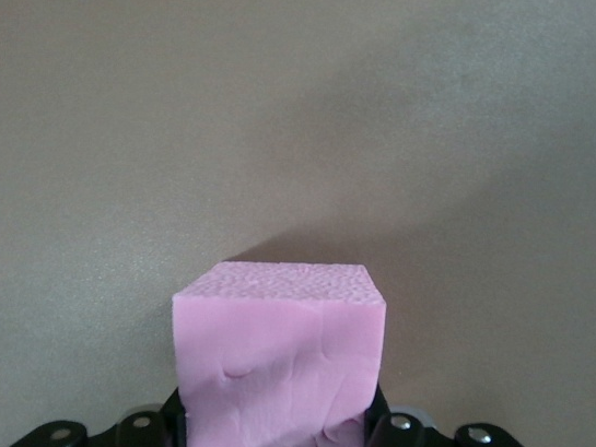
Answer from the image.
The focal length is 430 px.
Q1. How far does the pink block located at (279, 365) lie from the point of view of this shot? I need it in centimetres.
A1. About 11.9 cm

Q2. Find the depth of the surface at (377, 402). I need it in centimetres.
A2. About 12.5 cm

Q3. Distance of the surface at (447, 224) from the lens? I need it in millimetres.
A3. About 174 mm

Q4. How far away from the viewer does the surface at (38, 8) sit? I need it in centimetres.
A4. About 17.4 cm

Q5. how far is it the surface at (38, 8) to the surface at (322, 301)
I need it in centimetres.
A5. About 16.4 cm

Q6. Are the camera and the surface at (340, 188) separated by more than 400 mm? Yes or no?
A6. No

